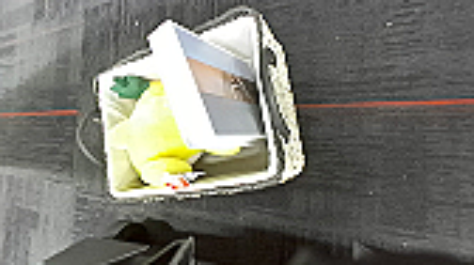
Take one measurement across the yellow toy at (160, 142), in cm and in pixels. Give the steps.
Actual size ≈ 14.9 cm
Edges: (134, 111), (187, 174)
Apparent size = √((187 - 134)² + (174 - 111)²) = 82 px
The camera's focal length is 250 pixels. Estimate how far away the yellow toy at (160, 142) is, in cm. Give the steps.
Depth = focal length · actual size / apparent size = 250 · 14.9 / 82 = 45.4 cm
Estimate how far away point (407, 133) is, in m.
0.430
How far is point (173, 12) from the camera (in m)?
0.683
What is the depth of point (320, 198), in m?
0.488
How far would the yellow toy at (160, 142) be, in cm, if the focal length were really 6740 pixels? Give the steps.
Depth = focal length · actual size / apparent size = 6740 · 14.9 / 82 = 1224.7 cm
